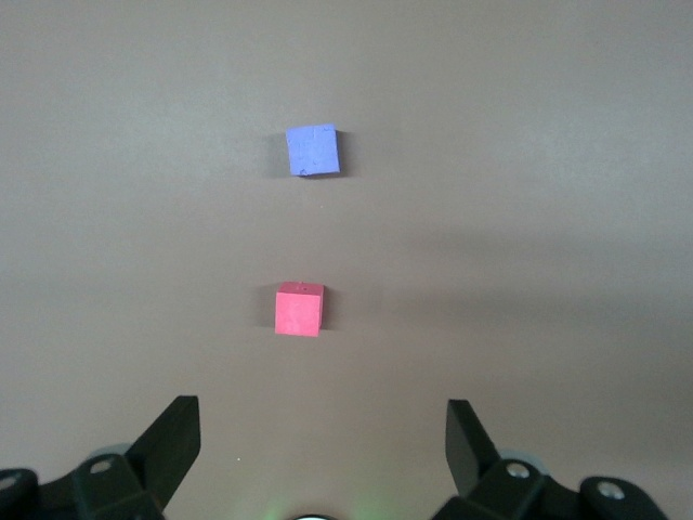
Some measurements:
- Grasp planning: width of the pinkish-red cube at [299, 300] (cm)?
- 6.0 centimeters.
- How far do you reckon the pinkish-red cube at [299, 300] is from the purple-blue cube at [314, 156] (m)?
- 0.190 meters.
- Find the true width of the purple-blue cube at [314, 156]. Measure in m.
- 0.060 meters.
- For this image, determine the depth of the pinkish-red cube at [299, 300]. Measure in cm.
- 56.8 centimeters.
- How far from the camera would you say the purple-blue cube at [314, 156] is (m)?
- 0.532 meters.
